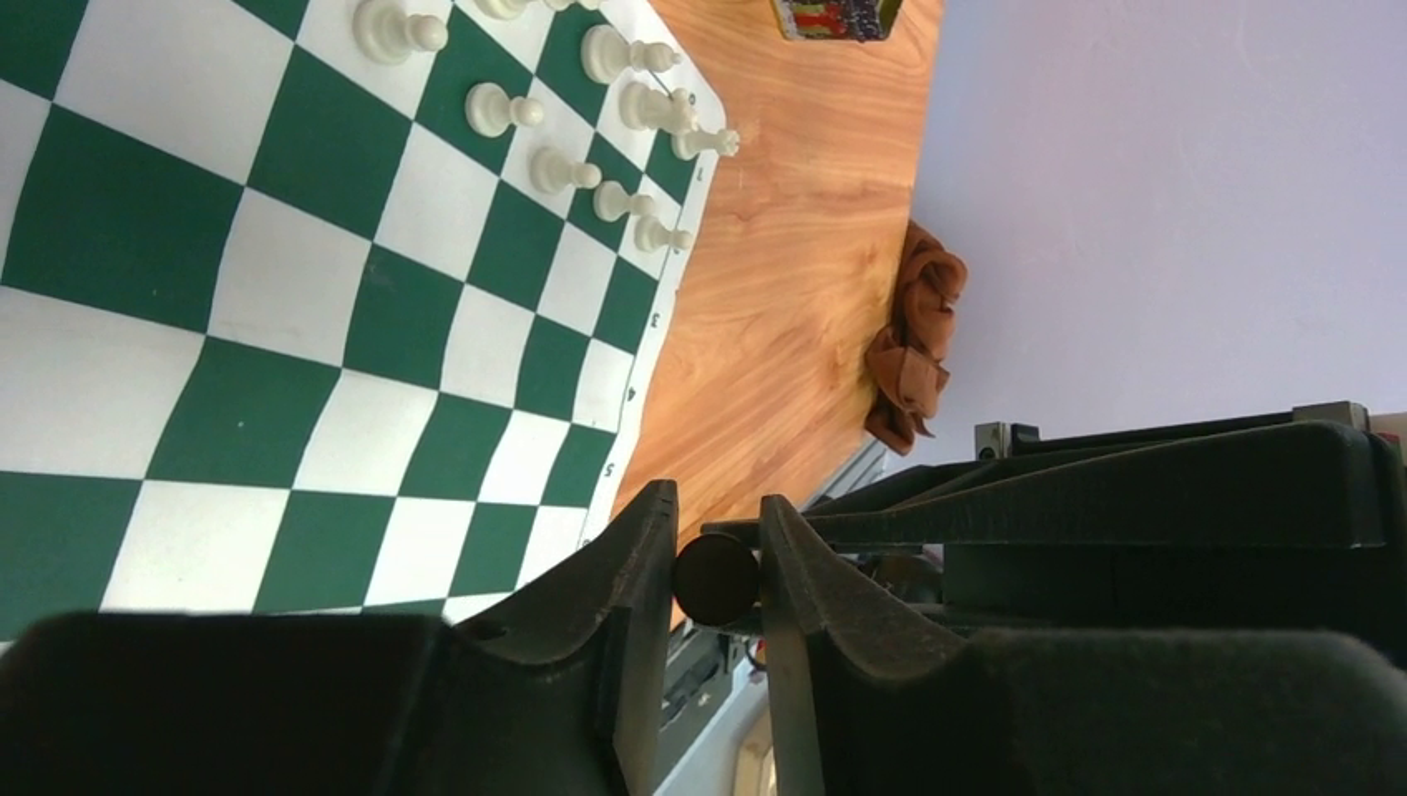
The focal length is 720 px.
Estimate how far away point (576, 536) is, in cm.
32.8
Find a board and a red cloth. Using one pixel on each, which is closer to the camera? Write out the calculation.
Board: at (334, 332), depth ≈ 19.8 cm
Red cloth: at (906, 352), depth ≈ 65.8 cm
Compare the depths: 19.8 < 65.8
Answer: board
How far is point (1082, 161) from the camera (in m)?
0.66
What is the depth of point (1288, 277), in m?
0.61
